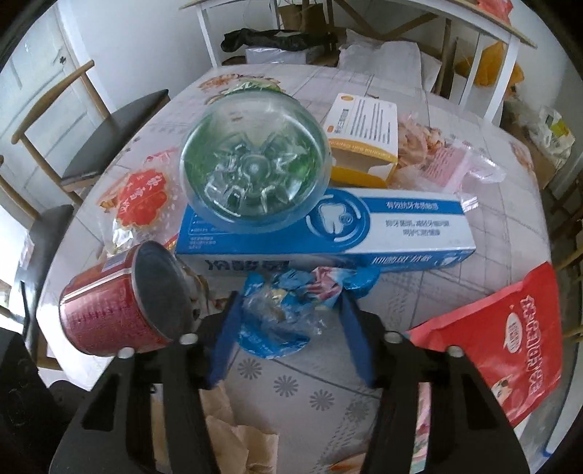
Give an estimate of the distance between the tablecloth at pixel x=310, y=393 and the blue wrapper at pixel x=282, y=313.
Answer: 2 inches
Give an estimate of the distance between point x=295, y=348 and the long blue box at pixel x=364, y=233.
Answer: 3 inches
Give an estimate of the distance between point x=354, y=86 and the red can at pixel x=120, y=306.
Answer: 16 inches
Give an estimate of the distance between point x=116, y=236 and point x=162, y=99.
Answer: 25 inches
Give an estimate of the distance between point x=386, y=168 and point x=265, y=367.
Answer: 7 inches
